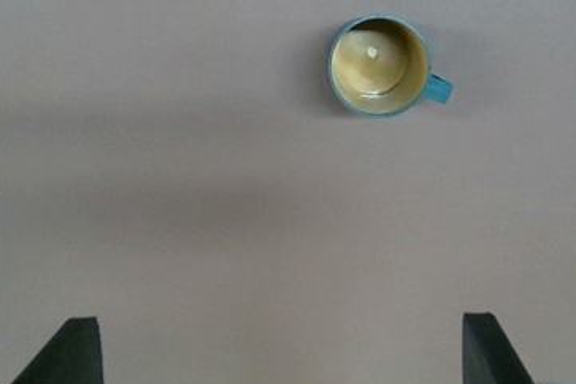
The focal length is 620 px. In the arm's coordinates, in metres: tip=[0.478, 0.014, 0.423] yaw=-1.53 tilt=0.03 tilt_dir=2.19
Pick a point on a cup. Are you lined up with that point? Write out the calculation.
Cup: pixel (380, 56)
Spot straight below the gripper: (319, 105)
Gap right in the image ≈ 0.057 m
Gap up in the image ≈ 0.046 m
Image right, in the arm's axes = (cos(yaw), sin(yaw)) = (cos(-1.53), sin(-1.53)) = (0.041, -0.999)
Image up, in the arm's axes = (-sin(yaw), cos(yaw)) = (0.999, 0.041)
Move = gap right × image right + gap up × image up = 0.057 × (0.041, -0.999) + 0.046 × (0.999, 0.041) = (0.048, -0.055) m
New position = tip + move = (0.478, 0.014) + (0.048, -0.055) = (0.526, -0.041) m
Distance to move = √(0.048² + (-0.055)²) = 0.073 m
Lined up (within 0.02 m)? 0.073 ≥ 0.02, so no
